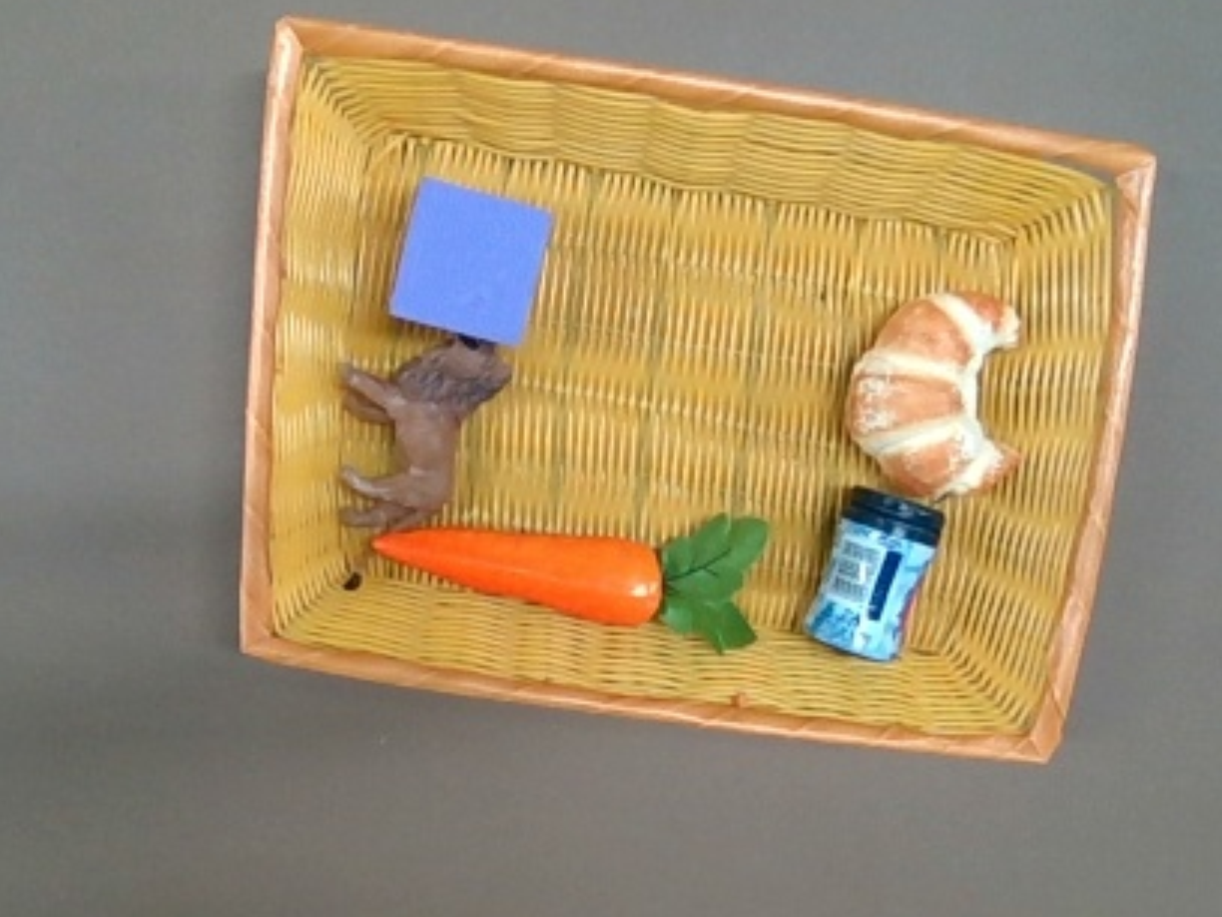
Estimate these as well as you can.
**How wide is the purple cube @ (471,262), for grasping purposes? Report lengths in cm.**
About 6.2 centimeters.

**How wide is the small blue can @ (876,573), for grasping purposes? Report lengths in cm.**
About 4.5 centimeters.

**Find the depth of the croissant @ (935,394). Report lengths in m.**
Its depth is about 0.538 meters.

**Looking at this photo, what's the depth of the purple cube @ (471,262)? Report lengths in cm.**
Depth: 50.4 centimeters.

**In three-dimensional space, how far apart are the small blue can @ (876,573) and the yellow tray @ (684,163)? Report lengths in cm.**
About 21.4 centimeters.

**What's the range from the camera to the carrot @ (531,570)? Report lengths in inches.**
Roughly 22.3 inches from the viewpoint.

